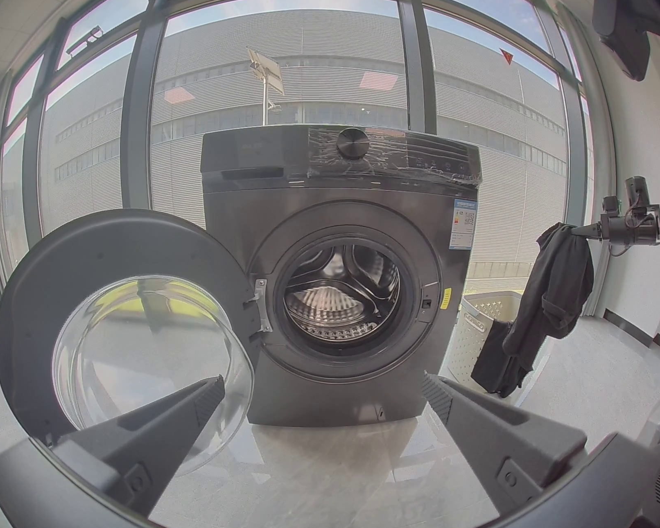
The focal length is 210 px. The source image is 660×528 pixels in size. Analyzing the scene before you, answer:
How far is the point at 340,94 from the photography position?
35.16 inches

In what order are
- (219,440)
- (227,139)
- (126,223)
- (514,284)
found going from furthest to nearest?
(514,284) > (227,139) > (219,440) > (126,223)

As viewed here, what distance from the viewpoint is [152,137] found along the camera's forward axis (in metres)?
0.837

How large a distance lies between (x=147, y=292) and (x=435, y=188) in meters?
0.517

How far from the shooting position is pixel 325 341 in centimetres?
55.9

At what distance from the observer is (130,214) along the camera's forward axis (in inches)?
7.66

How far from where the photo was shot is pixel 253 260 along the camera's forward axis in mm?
419

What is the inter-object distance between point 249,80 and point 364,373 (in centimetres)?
137.8

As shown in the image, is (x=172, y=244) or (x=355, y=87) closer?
(x=172, y=244)

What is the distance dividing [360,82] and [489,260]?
47.88 inches

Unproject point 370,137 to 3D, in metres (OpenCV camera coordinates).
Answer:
(0.077, -0.237, 0.363)

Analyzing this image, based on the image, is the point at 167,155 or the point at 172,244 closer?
the point at 172,244

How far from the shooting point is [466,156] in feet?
1.242

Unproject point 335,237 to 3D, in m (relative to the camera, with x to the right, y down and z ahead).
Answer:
(0.010, -0.053, 0.421)

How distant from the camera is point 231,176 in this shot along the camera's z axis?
14.11 inches

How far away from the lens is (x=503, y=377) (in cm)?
50.7

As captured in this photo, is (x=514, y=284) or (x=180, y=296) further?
(x=514, y=284)

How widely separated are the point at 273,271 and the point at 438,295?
0.381 metres

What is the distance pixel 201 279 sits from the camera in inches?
11.39

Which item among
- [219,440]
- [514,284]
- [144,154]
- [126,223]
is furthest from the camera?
[514,284]

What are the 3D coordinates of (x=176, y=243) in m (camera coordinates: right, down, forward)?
(-0.209, -0.029, 0.248)

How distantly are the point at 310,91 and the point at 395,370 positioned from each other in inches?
48.49

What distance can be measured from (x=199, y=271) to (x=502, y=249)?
148.4cm
